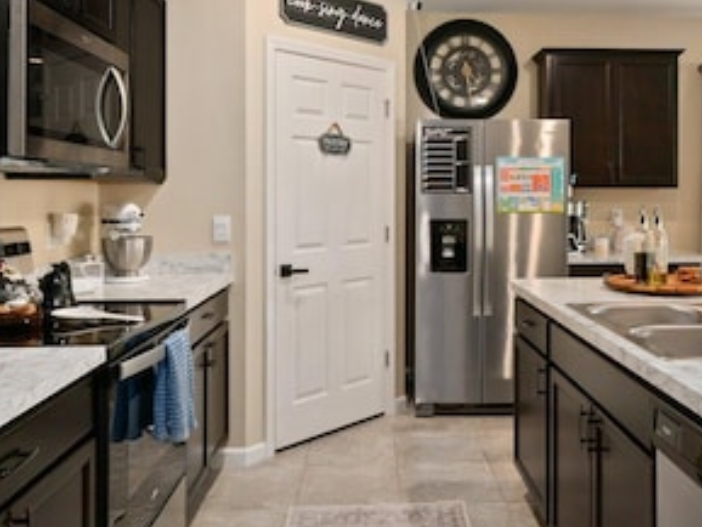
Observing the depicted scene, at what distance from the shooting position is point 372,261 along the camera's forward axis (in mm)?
4155

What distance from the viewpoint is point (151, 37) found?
3.28 metres

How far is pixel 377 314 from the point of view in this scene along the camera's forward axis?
4.21m

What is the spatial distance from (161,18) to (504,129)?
203cm

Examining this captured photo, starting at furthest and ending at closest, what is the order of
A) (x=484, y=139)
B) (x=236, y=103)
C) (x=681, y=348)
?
(x=484, y=139) → (x=236, y=103) → (x=681, y=348)

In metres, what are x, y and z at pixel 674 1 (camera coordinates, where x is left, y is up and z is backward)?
(-2.20, 1.78, -4.51)

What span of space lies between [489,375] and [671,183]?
6.17ft

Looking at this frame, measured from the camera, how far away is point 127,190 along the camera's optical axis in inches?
139

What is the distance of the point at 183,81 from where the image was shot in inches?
138

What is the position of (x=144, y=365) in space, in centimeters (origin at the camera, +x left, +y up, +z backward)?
(58, -28, -210)

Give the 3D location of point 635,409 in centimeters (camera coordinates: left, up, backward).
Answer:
(-68, -34, -167)

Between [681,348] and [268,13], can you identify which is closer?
[681,348]

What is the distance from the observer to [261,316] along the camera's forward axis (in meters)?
3.60

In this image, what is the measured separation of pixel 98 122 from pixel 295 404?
6.26ft

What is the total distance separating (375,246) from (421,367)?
81cm

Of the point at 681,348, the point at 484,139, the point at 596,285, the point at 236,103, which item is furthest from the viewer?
the point at 484,139

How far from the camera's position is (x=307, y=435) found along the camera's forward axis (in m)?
3.85

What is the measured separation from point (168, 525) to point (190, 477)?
33 centimetres

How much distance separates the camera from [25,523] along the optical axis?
150 cm

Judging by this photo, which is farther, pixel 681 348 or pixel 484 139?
pixel 484 139

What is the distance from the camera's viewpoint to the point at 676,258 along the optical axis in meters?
4.46

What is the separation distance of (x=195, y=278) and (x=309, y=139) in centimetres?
95

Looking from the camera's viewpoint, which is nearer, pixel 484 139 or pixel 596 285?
pixel 596 285
